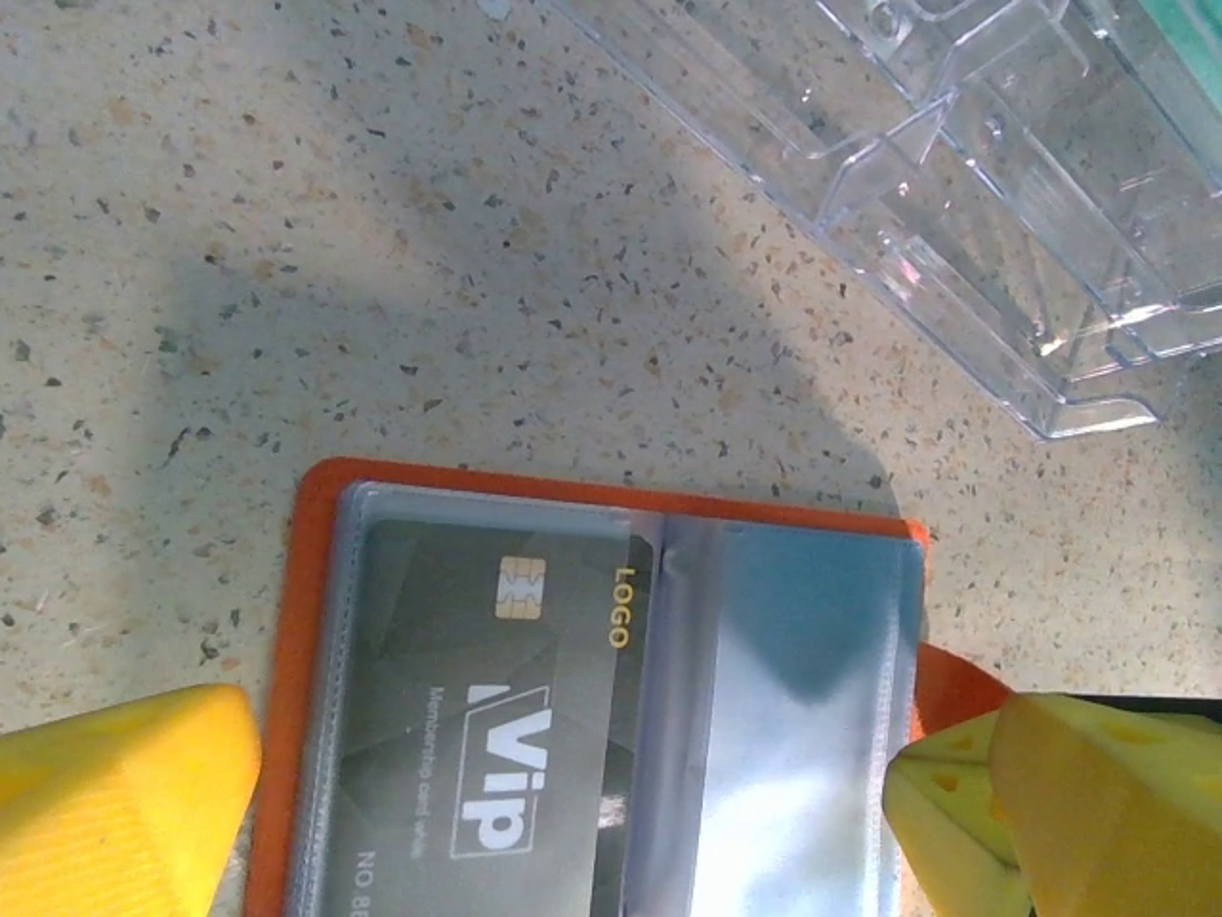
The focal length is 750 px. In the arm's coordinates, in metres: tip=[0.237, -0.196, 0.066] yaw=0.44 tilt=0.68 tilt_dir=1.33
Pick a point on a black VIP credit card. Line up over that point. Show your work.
Black VIP credit card: at (482, 793)
Spot straight below the gripper: (508, 657)
Error right in the picture ≈ -0.005 m
Error up in the picture ≈ -0.024 m
Picture right, in the arm's axes = (cos(yaw), sin(yaw)) = (cos(0.44), sin(0.44)) = (0.905, 0.426)
Picture up, in the arm's axes = (-sin(yaw), cos(yaw)) = (-0.426, 0.905)
Move = error right × picture right + error up × picture up = -0.005 × (0.905, 0.426) + (-0.024) × (-0.426, 0.905) = (0.006, -0.024) m
New position = tip + move = (0.237, -0.196) + (0.006, -0.024) = (0.243, -0.220) m
Distance to move = √(0.006² + (-0.024)²) = 0.025 m
Lined up before moving (within 0.02 m)? 0.025 ≥ 0.02, so no
